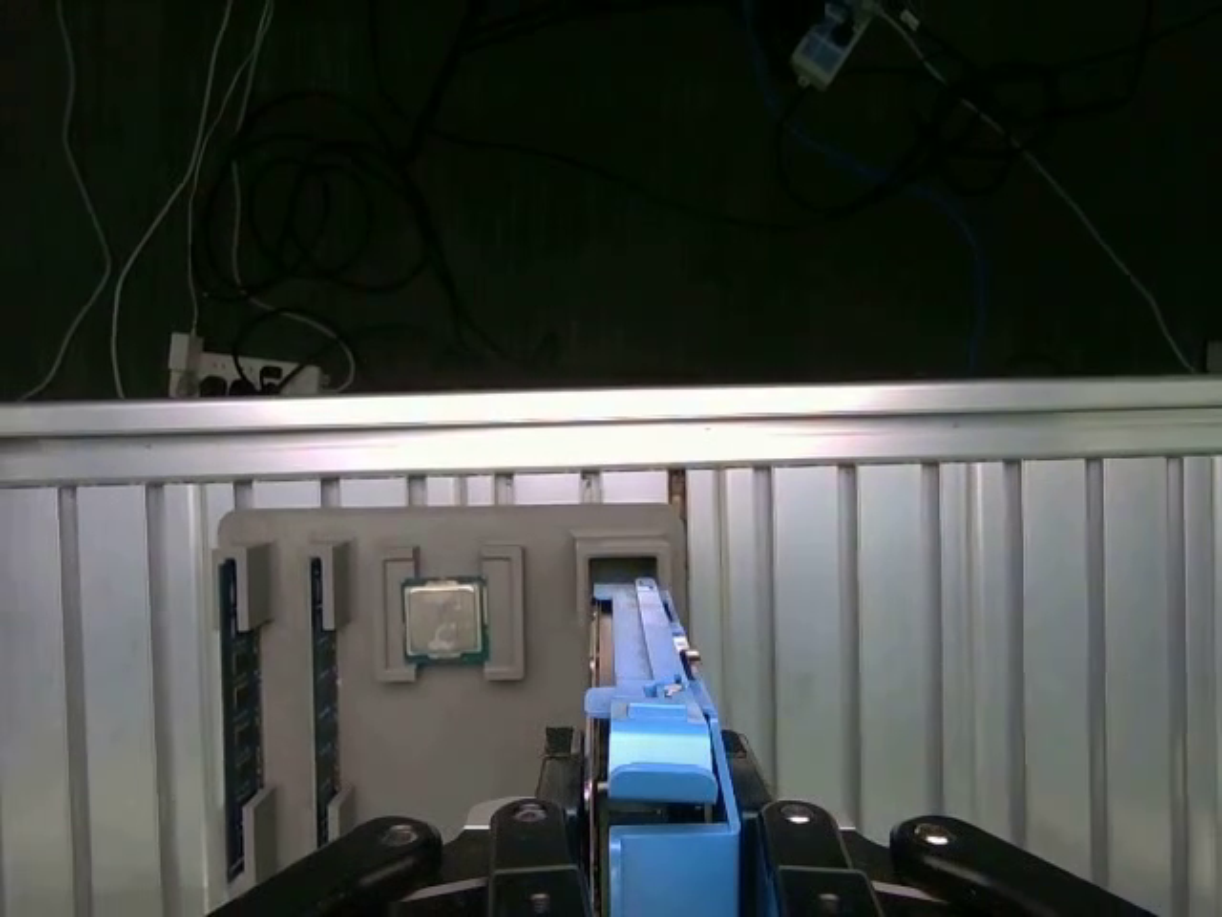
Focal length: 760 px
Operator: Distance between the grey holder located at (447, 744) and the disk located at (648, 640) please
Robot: 19.3 cm.
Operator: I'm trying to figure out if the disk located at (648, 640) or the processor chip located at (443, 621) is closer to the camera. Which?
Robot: The disk.
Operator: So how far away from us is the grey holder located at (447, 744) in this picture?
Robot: 34.2 cm.
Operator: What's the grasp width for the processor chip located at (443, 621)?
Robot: 3.5 cm.
